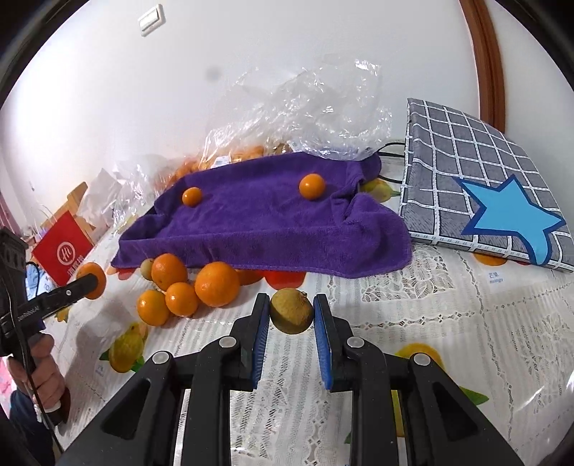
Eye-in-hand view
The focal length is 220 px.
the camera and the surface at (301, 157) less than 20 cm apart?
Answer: nope
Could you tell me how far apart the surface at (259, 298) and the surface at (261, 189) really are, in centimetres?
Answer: Looks like 25.0 cm.
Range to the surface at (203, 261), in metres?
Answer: Around 0.220 m.
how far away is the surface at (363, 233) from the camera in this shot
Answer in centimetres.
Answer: Looks like 16.3 cm.
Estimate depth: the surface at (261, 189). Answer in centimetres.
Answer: About 33.0 cm.
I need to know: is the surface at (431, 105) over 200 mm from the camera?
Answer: yep
